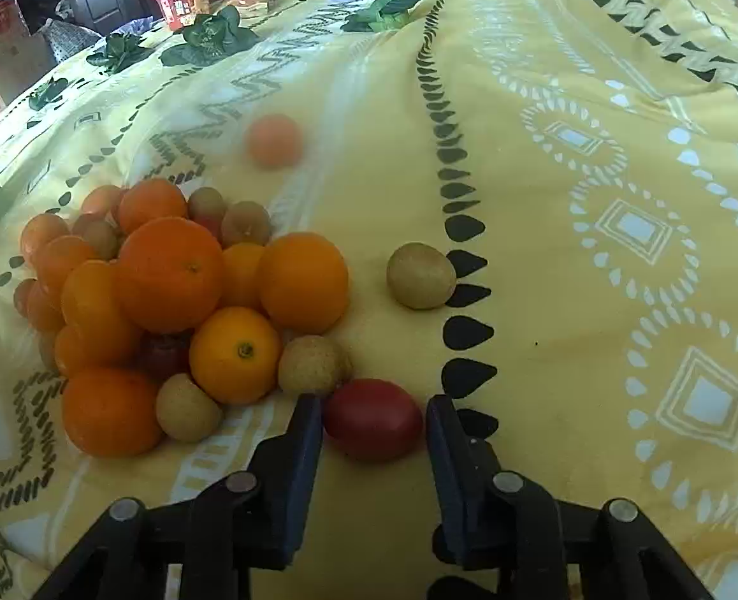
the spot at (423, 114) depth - 25.3 centimetres
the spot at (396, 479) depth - 11.0 centimetres
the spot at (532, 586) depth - 4.7 centimetres
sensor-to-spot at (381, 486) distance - 11.0 centimetres
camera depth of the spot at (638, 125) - 22.2 centimetres
